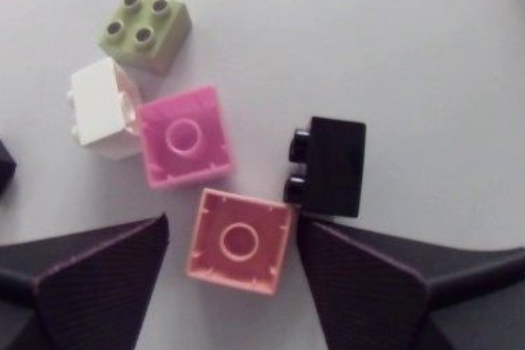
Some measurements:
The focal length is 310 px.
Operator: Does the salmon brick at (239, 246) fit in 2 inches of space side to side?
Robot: Yes.
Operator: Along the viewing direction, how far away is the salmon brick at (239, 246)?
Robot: The camera is 4.1 inches from the salmon brick at (239, 246).
